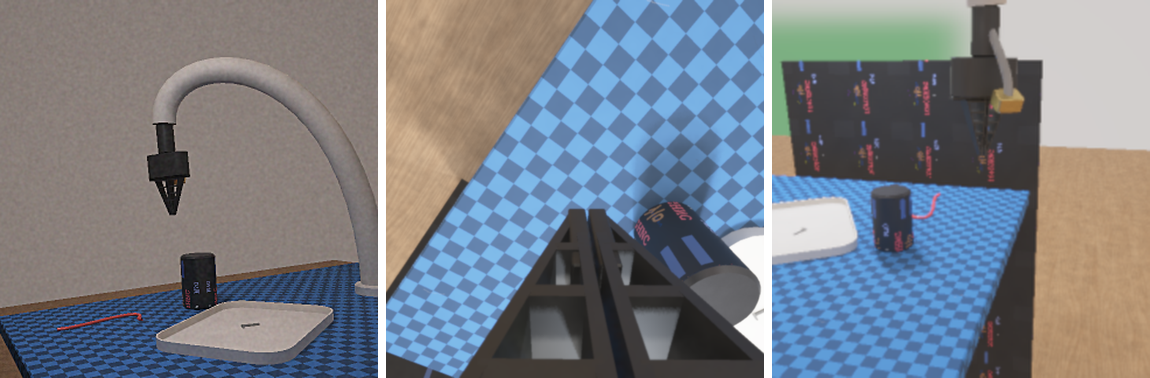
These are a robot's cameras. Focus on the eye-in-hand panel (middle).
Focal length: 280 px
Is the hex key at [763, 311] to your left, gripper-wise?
no
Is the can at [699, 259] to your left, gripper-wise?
no
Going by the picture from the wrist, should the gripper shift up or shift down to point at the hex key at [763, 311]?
down
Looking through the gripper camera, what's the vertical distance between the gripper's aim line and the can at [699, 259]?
down by 9.5 centimetres
